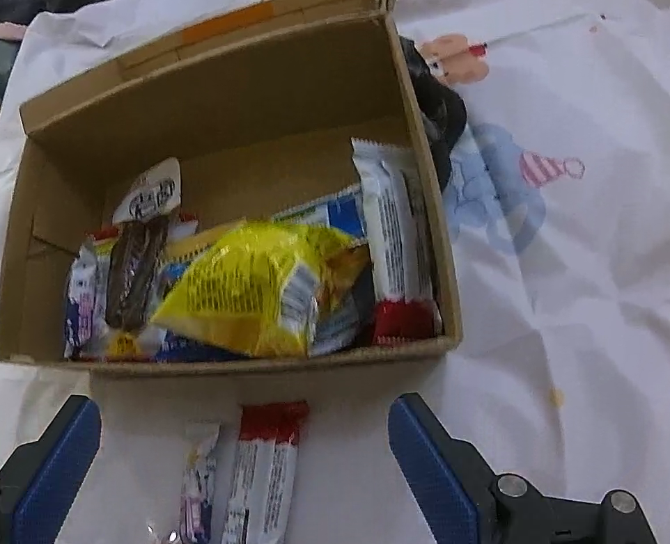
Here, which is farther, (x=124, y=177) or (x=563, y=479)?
(x=124, y=177)

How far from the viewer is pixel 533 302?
0.811 feet

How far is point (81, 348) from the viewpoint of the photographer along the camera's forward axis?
0.257m

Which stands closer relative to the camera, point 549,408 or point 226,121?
point 549,408

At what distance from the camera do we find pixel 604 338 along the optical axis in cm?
21.9

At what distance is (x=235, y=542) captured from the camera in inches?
7.95

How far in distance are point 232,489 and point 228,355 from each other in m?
0.081

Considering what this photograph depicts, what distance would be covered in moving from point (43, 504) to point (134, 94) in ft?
0.863

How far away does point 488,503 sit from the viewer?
0.073m

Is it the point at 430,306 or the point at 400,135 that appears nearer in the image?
the point at 430,306

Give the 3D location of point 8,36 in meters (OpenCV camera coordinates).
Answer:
(-0.478, -0.382, 0.445)

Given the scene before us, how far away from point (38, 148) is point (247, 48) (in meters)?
0.190

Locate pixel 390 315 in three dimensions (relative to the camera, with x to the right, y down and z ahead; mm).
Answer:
(26, 20, 201)

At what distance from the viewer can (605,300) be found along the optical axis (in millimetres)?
234

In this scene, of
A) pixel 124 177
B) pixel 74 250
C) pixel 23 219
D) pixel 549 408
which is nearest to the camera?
pixel 549 408

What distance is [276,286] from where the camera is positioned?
191 millimetres

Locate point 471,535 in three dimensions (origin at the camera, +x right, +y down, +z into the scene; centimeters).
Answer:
(2.8, 4.8, 6.7)

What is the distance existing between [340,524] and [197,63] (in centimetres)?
28.4

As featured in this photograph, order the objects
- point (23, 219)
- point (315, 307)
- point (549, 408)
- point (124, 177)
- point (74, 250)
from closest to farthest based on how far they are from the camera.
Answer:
point (315, 307) → point (549, 408) → point (23, 219) → point (74, 250) → point (124, 177)

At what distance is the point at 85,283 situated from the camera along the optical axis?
0.264 m

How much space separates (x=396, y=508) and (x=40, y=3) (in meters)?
0.877

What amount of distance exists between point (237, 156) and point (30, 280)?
18.9cm

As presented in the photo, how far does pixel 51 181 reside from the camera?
0.285 m
